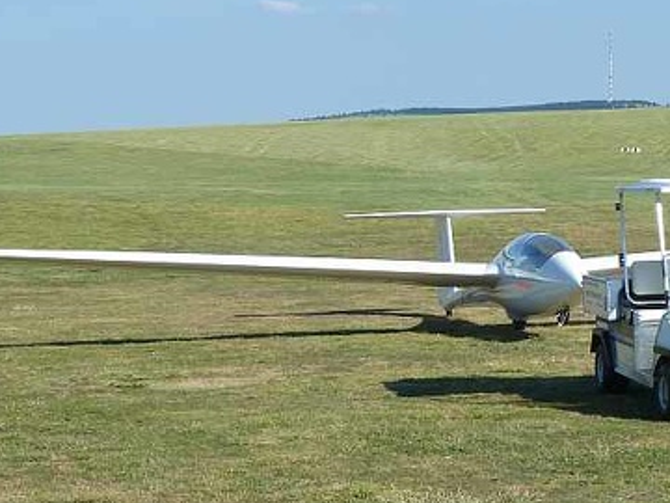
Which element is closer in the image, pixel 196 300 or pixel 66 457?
pixel 66 457

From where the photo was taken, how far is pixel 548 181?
66.8m

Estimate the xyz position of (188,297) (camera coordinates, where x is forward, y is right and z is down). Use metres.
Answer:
(29.98, -2.50, 0.78)

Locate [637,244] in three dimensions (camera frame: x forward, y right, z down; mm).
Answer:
(41163, 7128, -153)

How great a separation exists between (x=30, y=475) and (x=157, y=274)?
22.2m

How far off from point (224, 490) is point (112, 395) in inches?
219

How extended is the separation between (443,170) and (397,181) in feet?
30.1

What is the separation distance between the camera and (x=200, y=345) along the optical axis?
21.9 metres

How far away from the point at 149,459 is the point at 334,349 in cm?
799

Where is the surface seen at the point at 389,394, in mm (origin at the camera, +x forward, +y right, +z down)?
(16832, 530, 1374)

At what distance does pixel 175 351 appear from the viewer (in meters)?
21.3

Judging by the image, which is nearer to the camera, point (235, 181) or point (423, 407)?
point (423, 407)

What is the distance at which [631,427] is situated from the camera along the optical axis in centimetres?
1423

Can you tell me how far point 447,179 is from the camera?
226 feet

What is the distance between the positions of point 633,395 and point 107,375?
5841 mm

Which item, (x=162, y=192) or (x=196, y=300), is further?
(x=162, y=192)

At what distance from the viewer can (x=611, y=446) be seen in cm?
1326

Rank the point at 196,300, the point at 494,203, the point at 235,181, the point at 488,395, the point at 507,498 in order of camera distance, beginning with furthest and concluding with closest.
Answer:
the point at 235,181 → the point at 494,203 → the point at 196,300 → the point at 488,395 → the point at 507,498

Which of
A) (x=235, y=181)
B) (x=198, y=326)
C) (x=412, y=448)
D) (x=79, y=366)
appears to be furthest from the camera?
(x=235, y=181)

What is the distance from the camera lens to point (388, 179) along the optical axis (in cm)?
6983

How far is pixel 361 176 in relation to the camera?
7253cm

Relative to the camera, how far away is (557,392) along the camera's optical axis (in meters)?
16.8

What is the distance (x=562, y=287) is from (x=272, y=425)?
270 inches
